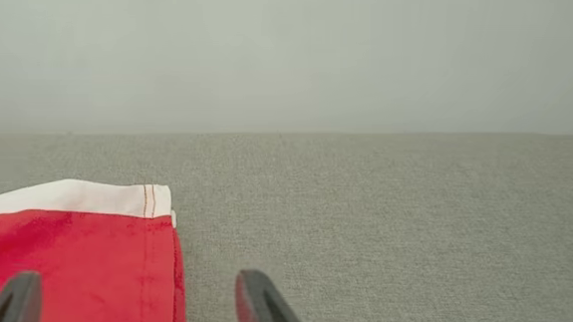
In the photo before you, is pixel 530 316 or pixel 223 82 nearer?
pixel 530 316

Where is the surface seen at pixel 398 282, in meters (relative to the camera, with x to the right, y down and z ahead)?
(0.059, 0.066, 0.282)

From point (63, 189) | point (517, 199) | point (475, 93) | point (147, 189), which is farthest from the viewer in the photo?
point (475, 93)

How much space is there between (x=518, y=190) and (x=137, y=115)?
14.53 inches

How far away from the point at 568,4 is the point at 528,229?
0.30 m

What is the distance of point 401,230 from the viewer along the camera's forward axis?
0.32 metres

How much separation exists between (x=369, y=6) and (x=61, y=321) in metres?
0.43

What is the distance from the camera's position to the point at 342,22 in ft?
1.74

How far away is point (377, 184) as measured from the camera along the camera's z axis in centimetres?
36.3

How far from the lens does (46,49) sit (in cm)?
49.0

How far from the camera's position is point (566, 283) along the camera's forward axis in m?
0.30

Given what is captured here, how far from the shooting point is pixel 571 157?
1.432 feet

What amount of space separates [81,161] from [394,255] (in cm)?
22.3

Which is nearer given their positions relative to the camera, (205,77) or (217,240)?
(217,240)

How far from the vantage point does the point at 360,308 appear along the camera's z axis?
26.0 cm

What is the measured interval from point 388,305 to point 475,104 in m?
0.39

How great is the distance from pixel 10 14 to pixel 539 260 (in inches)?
19.22

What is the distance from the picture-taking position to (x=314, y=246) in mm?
294

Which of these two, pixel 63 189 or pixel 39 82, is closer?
pixel 63 189

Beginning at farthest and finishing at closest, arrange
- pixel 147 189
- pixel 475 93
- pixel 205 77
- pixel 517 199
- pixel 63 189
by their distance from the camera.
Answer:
pixel 475 93, pixel 205 77, pixel 517 199, pixel 147 189, pixel 63 189

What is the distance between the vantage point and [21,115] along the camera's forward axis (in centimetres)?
52.3

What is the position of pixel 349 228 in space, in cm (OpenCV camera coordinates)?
(3.7, 4.1, 31.3)

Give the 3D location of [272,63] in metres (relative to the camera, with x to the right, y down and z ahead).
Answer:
(-0.017, -0.101, 0.543)
